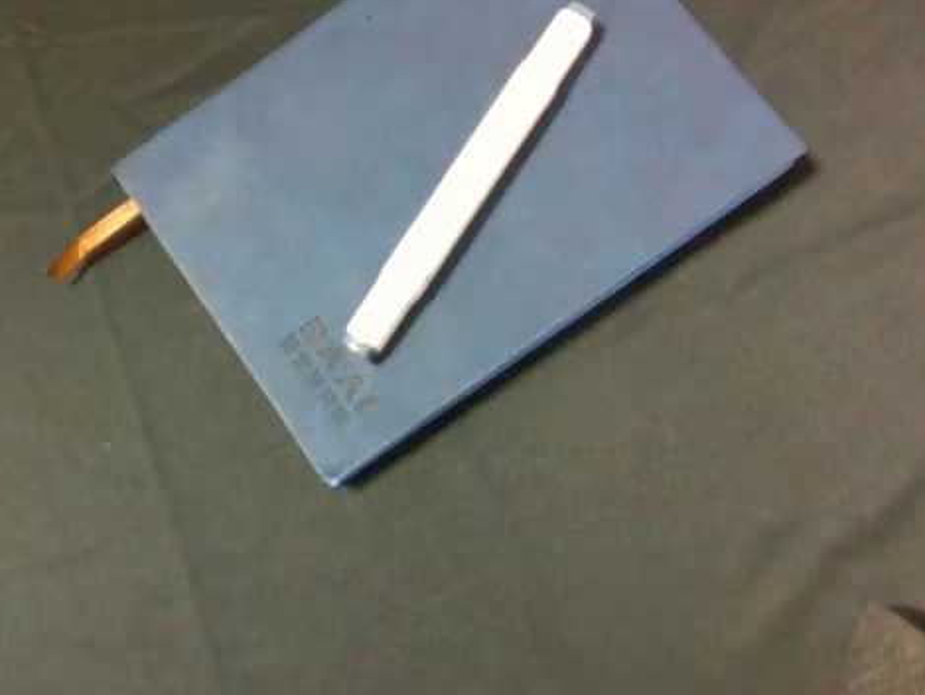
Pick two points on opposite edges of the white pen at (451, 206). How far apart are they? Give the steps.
True size ≈ 14.8 cm
Endpoints: (357, 350), (585, 6)
Apparent size = √((585 − 357)² + (350 − 6)²) = 413 px
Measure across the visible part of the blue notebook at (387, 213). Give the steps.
True size ≈ 20.3 cm
Endpoints: (224, 330), (679, 4)
Apparent size = √((679 − 224)² + (330 − 4)²) = 560 px
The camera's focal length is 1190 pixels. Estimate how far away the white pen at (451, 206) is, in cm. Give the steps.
Depth = focal length × true size / apparent size = 1190 × 14.8 / 413 = 42.6 cm
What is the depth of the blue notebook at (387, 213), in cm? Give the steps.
Depth = focal length × true size / apparent size = 1190 × 20.3 / 560 = 43.1 cm
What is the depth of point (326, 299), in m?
0.436
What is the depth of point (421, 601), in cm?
42.9
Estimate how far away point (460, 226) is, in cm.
42.5
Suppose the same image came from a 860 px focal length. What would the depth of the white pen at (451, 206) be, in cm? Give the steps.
Depth = focal length × true size / apparent size = 860 × 14.8 / 413 = 30.8 cm
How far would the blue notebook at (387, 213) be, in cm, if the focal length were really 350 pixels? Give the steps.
Depth = focal length × true size / apparent size = 350 × 20.3 / 560 = 12.7 cm
